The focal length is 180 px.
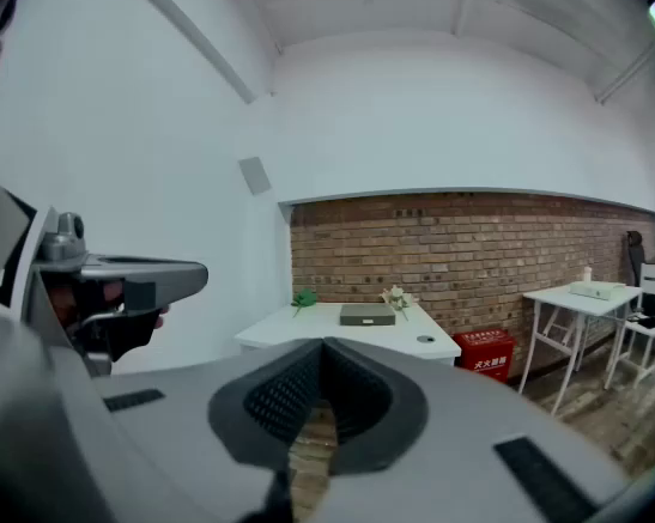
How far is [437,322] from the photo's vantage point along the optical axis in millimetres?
1034

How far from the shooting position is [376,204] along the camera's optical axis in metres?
1.114

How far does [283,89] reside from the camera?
1.069 m

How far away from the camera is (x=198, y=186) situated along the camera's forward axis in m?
0.668

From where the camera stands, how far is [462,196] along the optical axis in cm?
99.0

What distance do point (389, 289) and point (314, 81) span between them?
5.367ft

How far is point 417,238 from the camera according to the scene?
1063 millimetres

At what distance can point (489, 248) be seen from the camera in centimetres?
95.7

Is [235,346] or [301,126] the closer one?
[235,346]

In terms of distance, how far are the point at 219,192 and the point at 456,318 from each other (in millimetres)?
1573

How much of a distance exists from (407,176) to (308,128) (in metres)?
0.730

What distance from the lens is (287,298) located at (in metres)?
1.180

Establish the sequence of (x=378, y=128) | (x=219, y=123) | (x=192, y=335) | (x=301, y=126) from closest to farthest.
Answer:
(x=192, y=335) → (x=219, y=123) → (x=378, y=128) → (x=301, y=126)

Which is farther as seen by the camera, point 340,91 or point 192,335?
point 340,91

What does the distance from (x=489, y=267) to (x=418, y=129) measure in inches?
38.99

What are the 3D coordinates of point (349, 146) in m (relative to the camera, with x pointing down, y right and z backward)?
(-0.705, 0.137, -0.983)

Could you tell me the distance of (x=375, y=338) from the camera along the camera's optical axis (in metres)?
0.637

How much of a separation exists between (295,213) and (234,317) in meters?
0.780

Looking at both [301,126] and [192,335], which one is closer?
[192,335]

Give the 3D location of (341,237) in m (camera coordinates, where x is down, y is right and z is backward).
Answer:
(-0.156, 0.094, -1.164)

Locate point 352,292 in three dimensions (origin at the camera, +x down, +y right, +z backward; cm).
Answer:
(20.1, 16.1, -115.0)

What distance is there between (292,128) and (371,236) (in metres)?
0.929

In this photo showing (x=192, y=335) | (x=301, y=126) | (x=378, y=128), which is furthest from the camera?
(x=301, y=126)
